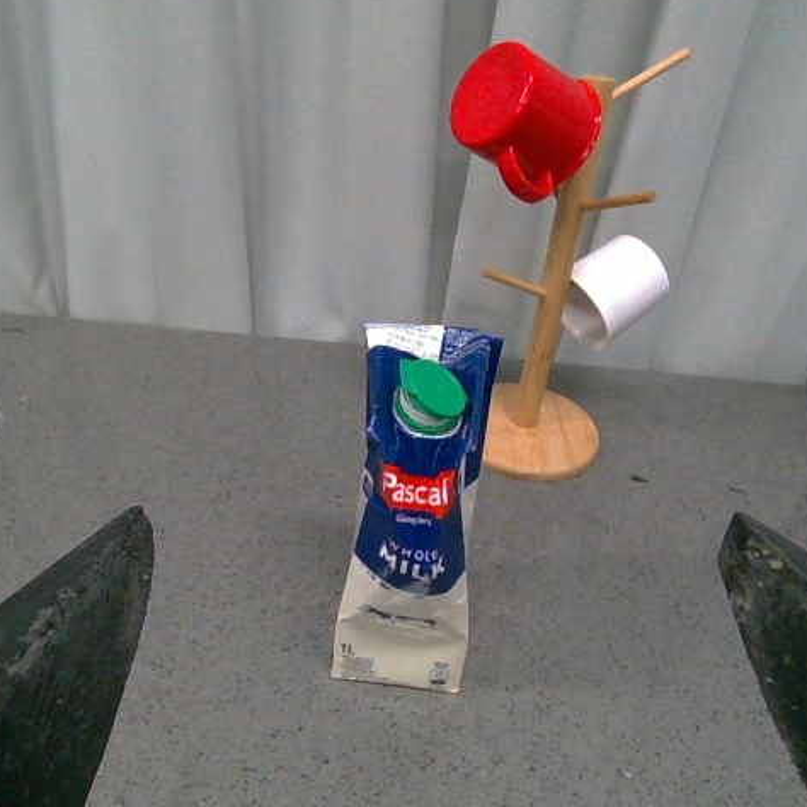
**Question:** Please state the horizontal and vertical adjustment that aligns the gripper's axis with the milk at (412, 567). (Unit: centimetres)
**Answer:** 0.9 to the right, 14.8 down

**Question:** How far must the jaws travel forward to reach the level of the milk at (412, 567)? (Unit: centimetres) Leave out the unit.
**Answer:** 15.1

